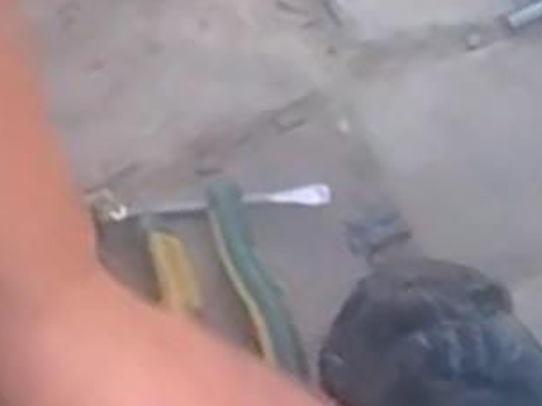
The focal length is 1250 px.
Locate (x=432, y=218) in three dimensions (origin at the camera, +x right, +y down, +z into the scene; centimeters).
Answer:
(7.0, 0.7, 53.6)

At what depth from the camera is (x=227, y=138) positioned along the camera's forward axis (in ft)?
1.886

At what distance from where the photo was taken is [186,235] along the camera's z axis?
0.543 meters

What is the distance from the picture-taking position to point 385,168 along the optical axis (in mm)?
556

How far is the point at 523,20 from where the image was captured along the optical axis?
586mm

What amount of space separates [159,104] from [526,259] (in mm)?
188

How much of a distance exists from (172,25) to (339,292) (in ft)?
0.580

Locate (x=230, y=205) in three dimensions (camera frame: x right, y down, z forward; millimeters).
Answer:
(-16, 1, 528)

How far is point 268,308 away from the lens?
0.503 meters

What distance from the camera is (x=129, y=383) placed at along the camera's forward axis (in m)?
0.384

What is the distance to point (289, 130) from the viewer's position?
57.4 centimetres

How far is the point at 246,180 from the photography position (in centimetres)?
55.3

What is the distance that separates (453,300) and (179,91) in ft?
0.616

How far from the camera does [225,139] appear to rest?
575 millimetres

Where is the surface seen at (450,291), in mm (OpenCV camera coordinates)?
(69, 34, 478)
